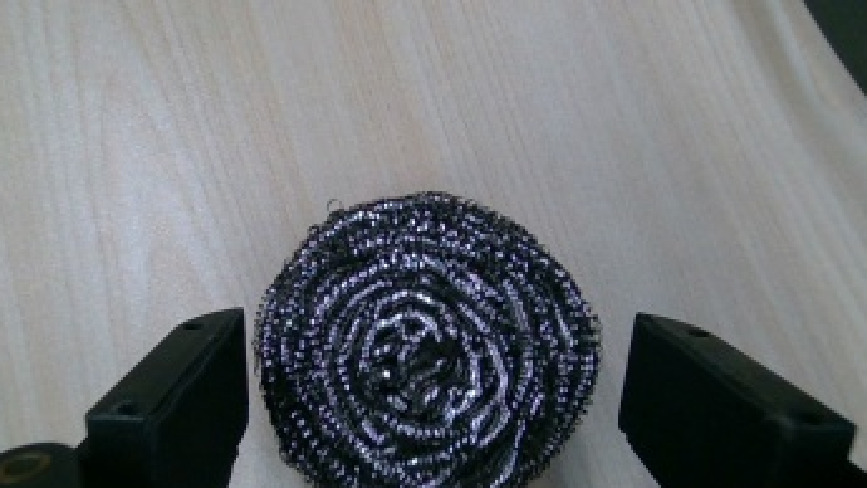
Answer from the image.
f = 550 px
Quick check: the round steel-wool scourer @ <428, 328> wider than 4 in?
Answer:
No
